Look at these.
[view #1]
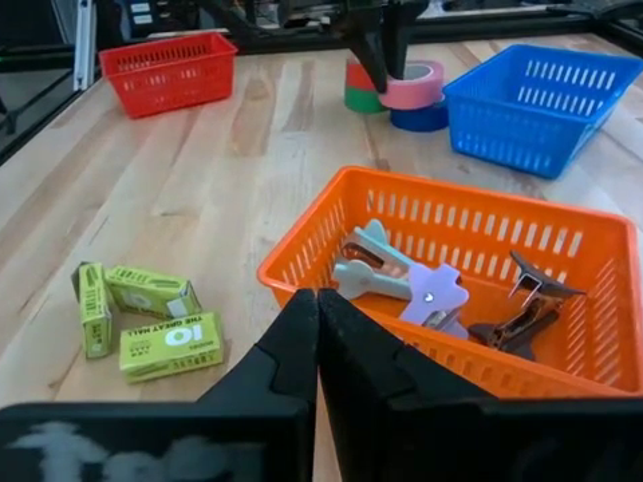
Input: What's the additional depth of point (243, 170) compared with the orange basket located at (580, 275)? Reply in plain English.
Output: I'd say 6 inches.
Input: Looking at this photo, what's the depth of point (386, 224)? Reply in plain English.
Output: About 11 inches from the camera.
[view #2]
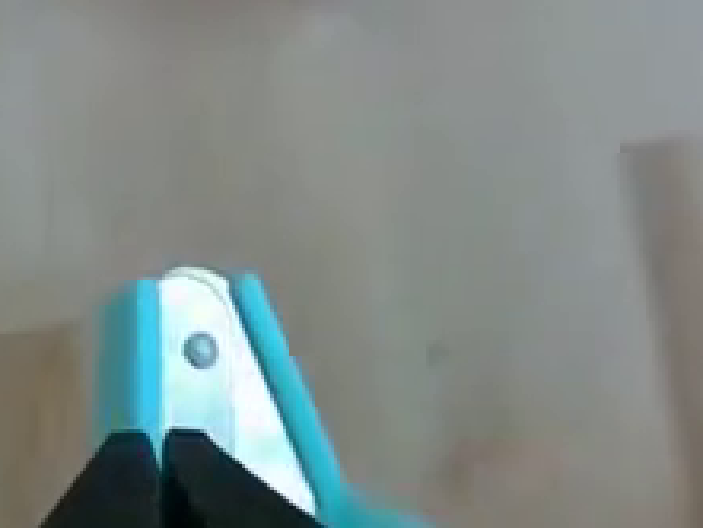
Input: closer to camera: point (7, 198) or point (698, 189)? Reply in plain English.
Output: It looks like point (7, 198) is nearer.
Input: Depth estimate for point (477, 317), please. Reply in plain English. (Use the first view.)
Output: I'd say 10 inches.
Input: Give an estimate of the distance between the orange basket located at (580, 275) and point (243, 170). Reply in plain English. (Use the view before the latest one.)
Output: I get 11 inches.
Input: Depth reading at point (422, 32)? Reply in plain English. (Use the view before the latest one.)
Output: About 26 inches from the camera.
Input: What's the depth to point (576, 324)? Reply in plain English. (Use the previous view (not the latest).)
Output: Roughly 9 inches from the viewpoint.
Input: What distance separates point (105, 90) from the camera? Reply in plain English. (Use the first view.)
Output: Close to 23 inches.
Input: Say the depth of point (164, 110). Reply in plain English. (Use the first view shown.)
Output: The depth is 20 inches.
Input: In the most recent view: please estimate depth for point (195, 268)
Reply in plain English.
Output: 6 inches, roughly.
